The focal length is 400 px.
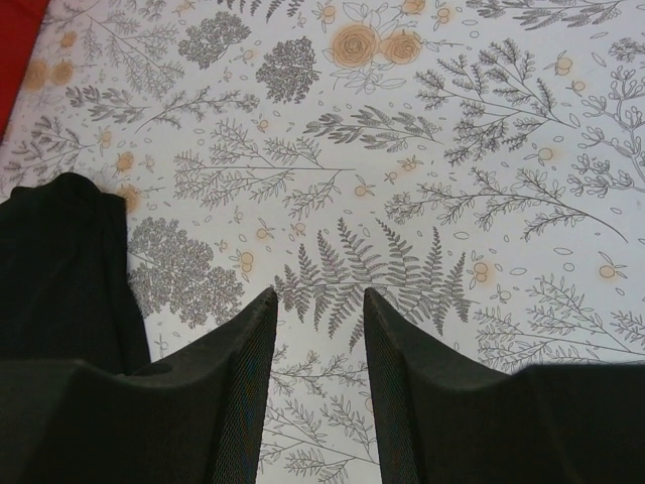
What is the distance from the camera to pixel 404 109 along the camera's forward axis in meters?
0.31

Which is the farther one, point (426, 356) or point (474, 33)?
point (474, 33)

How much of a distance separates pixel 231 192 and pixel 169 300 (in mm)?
109

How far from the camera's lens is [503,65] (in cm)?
29.6

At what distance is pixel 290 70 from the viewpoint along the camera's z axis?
1.131 feet

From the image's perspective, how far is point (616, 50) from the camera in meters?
0.28

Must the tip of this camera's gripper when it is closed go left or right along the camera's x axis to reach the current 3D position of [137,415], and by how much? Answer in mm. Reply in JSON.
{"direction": "left", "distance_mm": 20}

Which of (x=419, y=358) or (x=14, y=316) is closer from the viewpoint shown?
(x=419, y=358)

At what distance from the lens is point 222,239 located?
338 millimetres

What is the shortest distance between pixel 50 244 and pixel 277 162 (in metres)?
0.22

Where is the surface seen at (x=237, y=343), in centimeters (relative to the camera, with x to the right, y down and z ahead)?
(-2.0, 2.2, 9.1)

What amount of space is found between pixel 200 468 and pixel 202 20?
41.6 centimetres

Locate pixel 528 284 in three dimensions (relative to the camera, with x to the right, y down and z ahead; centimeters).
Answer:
(14.1, 2.6, 27.0)

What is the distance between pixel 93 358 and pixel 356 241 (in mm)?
239

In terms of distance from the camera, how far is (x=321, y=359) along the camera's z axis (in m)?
0.30

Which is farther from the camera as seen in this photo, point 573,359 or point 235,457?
point 573,359

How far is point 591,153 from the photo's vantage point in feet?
0.89

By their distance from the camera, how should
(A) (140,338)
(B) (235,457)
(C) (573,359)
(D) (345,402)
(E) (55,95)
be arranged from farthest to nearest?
(E) (55,95) > (A) (140,338) > (D) (345,402) > (C) (573,359) > (B) (235,457)

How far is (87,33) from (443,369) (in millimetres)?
507

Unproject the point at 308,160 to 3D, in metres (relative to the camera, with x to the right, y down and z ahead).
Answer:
(-0.012, -0.071, 0.327)

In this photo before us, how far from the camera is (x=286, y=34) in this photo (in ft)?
1.15

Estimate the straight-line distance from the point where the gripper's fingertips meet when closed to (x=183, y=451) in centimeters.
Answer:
9.3

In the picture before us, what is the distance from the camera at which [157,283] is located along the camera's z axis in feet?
1.14

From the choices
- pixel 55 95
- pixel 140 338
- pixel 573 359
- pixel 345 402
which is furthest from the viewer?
pixel 55 95

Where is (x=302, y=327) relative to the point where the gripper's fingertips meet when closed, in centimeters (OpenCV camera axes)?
(-1.4, 4.4, 15.9)

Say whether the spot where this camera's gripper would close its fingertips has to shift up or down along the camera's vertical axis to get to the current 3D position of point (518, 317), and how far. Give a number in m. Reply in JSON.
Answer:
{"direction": "down", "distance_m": 0.029}

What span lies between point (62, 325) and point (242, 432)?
12.86 inches
